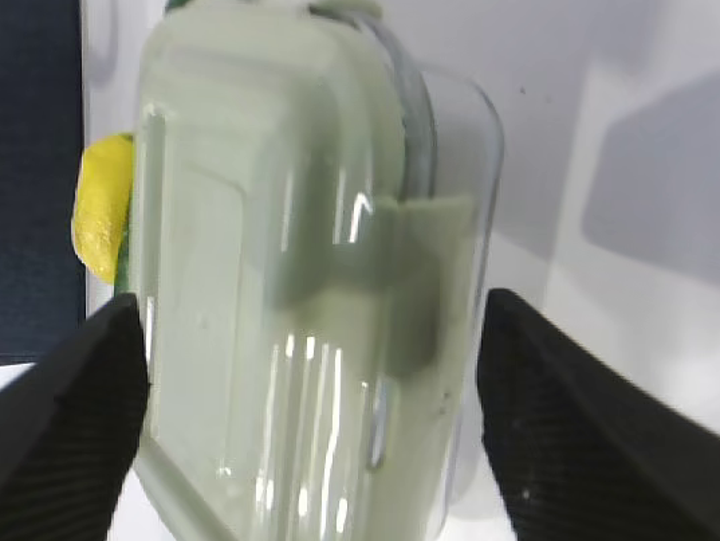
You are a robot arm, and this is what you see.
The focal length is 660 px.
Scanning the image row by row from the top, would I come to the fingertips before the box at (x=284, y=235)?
no
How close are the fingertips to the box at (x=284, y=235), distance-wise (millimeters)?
19 millimeters
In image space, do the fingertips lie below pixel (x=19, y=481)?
no
